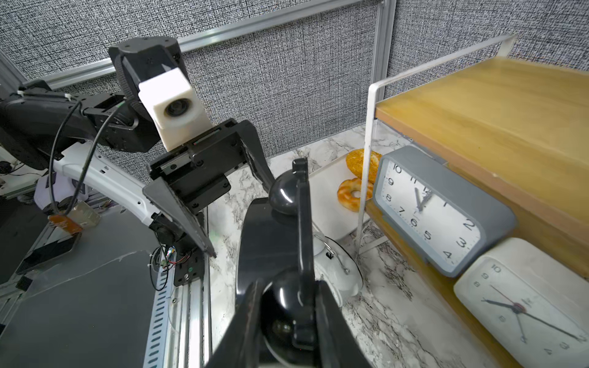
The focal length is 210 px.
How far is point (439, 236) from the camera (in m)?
0.258
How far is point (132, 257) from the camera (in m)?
0.576
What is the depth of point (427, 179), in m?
0.246
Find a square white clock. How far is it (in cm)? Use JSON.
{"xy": [526, 297], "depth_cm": 18.6}
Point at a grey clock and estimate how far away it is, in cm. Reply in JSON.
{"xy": [448, 219], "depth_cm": 23.8}
